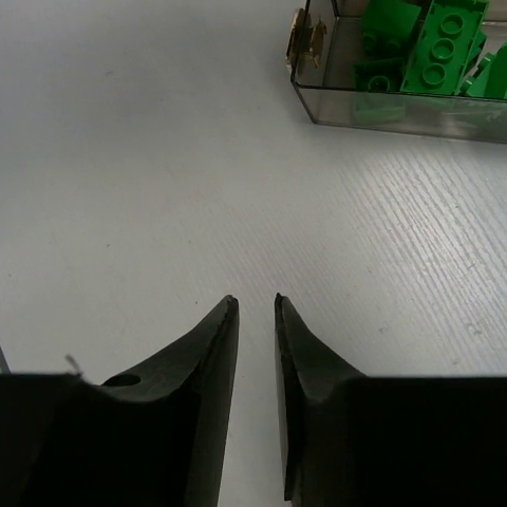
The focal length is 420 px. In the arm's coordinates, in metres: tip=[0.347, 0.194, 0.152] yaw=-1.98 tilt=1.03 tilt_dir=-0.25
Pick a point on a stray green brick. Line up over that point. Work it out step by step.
Stray green brick: at (440, 57)
Going straight down, the gripper lands at: (316, 307)
Error right in the picture ≈ 0.081 m
Error up in the picture ≈ 0.146 m
Picture right, in the arm's axes = (cos(yaw), sin(yaw)) = (cos(-1.98), sin(-1.98)) = (-0.398, -0.917)
Picture up, in the arm's axes = (-sin(yaw), cos(yaw)) = (0.917, -0.398)
Move = error right · picture right + error up · picture up = 0.081 · (-0.398, -0.917) + 0.146 · (0.917, -0.398) = (0.102, -0.132) m
Target = tip + move = (0.347, 0.194) + (0.102, -0.132) = (0.449, 0.062) m
Distance to move = √(0.102² + (-0.132)²) = 0.167 m
Already lined up (within 0.02 m)? 0.167 ≥ 0.02, so no
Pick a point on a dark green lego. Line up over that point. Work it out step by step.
Dark green lego: at (390, 20)
Going straight down, the gripper lands at: (316, 307)
Error right in the picture ≈ 0.053 m
Error up in the picture ≈ 0.172 m
Picture right, in the arm's axes = (cos(yaw), sin(yaw)) = (cos(-1.98), sin(-1.98)) = (-0.398, -0.917)
Picture up, in the arm's axes = (-sin(yaw), cos(yaw)) = (0.917, -0.398)
Move = error right · picture right + error up · picture up = 0.053 · (-0.398, -0.917) + 0.172 · (0.917, -0.398) = (0.137, -0.117) m
Target = tip + move = (0.347, 0.194) + (0.137, -0.117) = (0.484, 0.077) m
Distance to move = √(0.137² + (-0.117)²) = 0.180 m
Already lined up (within 0.02 m)? 0.180 ≥ 0.02, so no
